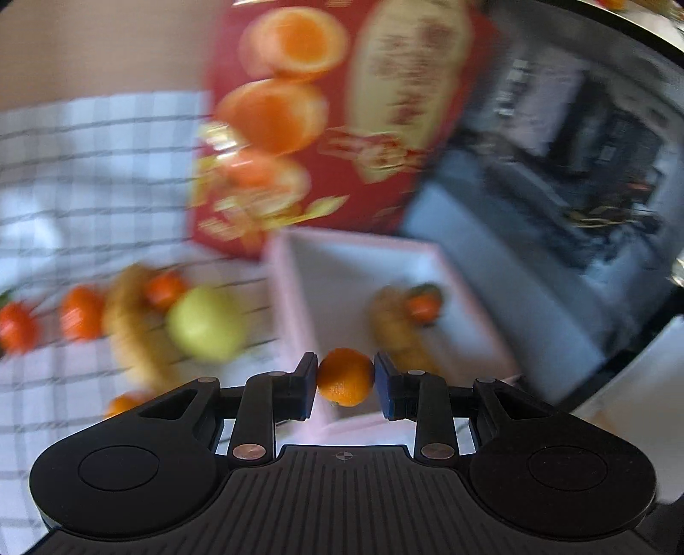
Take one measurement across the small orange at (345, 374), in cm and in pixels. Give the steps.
True span ≈ 2.5 cm
Edges: (334, 402), (356, 351)
Span in pixels = √((356 − 334)² + (402 − 351)²) = 56 px
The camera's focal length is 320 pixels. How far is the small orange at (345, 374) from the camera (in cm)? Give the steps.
Depth = focal length × true span ÷ span in pixels = 320 × 2.5 ÷ 56 = 14.3 cm
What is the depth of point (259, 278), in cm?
33.7
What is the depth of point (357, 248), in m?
0.346
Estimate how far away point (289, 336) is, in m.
0.249
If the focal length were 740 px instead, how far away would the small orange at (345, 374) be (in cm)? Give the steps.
Depth = focal length × true span ÷ span in pixels = 740 × 2.5 ÷ 56 = 33.0 cm
